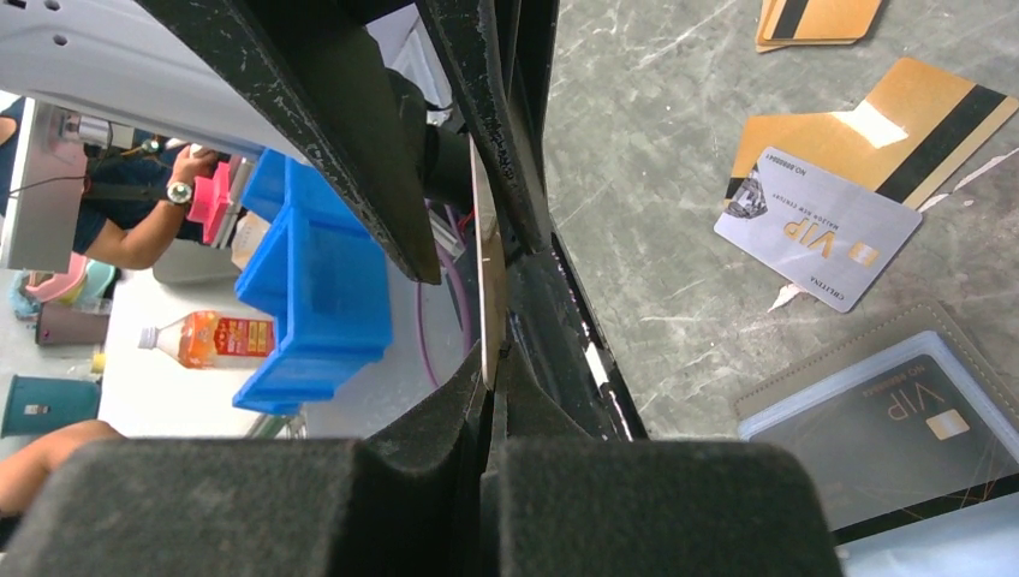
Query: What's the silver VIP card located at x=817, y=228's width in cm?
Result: 5.4
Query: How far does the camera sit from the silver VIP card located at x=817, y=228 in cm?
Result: 25.9
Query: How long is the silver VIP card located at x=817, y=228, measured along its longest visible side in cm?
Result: 8.3
